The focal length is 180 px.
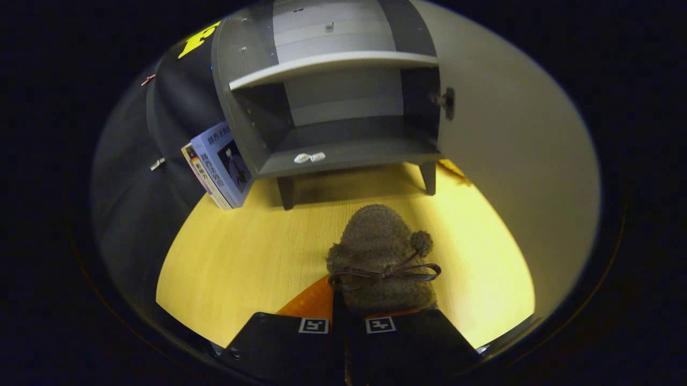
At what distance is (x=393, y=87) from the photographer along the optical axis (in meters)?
0.40

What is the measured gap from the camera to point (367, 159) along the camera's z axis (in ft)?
0.92

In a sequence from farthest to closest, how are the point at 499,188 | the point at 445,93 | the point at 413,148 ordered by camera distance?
1. the point at 413,148
2. the point at 445,93
3. the point at 499,188

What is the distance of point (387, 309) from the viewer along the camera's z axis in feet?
0.28

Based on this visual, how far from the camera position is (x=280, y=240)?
33.6 cm

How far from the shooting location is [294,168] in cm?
29.0

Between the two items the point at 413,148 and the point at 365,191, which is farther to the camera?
the point at 365,191

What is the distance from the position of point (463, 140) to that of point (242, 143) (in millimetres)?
341

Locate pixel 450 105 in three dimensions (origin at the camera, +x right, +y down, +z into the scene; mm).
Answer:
(149, -159, 187)

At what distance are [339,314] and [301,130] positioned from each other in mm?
501

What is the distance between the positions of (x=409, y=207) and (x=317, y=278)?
0.791 ft

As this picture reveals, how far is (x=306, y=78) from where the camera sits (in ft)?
1.25

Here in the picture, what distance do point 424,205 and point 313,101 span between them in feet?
1.48

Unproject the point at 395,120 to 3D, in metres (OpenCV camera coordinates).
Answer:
(0.131, -0.258, 0.434)

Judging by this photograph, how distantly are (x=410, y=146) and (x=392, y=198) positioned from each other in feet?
0.47

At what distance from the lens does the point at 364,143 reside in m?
0.33

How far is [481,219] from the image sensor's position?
29.4 cm

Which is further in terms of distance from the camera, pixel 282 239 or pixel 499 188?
pixel 282 239

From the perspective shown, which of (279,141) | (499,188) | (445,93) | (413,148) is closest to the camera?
(499,188)

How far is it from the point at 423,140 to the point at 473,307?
36.1 centimetres

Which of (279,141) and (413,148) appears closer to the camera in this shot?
(413,148)

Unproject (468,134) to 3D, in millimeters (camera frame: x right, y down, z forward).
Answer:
(159, -99, 179)

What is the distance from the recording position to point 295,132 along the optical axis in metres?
0.45
